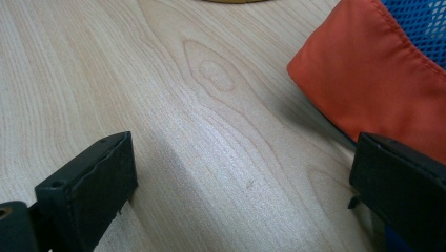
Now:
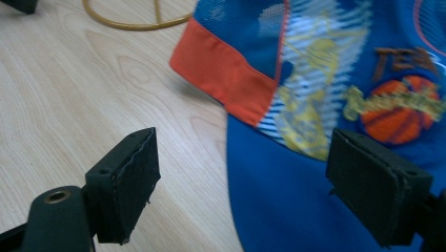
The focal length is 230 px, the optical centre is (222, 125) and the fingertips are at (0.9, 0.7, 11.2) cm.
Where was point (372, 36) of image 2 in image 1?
out of view
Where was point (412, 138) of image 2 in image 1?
out of view
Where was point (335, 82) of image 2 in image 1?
out of view
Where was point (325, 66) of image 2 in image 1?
out of view
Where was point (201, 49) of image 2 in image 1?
[365, 55]
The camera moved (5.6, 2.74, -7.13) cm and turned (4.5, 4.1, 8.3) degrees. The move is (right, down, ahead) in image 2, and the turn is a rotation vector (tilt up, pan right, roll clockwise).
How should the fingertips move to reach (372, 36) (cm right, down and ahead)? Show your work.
Same point in image 1: out of view, so can't triangulate
Estimated depth ≈ 9.8 cm
Right of the camera ≈ 6.5 cm
Down from the camera ≈ -3.9 cm
Offset = (right, down, depth) − fingertips = (6.5, -3.9, 9.8) − (0.9, 0.7, 11.2) = (5.6, -4.6, -1.4) cm
Between the fingers? no
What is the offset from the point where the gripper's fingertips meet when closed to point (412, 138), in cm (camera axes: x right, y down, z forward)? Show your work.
Same point in image 1: out of view, so can't triangulate
Estimated depth ≈ 10.0 cm
Right of the camera ≈ 8.4 cm
Down from the camera ≈ 0.5 cm
Offset = (right, down, depth) − fingertips = (8.4, 0.5, 10.0) − (0.9, 0.7, 11.2) = (7.5, -0.2, -1.2) cm
Between the fingers? no
